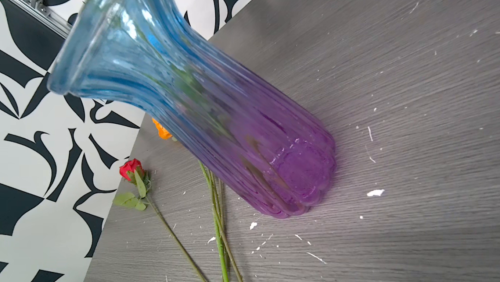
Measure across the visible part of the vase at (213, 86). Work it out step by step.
True size: about 20.3 cm
Endpoints: (82, 10), (334, 156)
Size in the image = sqrt((334 - 82)^2 + (156 - 10)^2) = 291 px
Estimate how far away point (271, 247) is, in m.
0.264
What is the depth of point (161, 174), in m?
0.561
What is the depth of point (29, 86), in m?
0.701
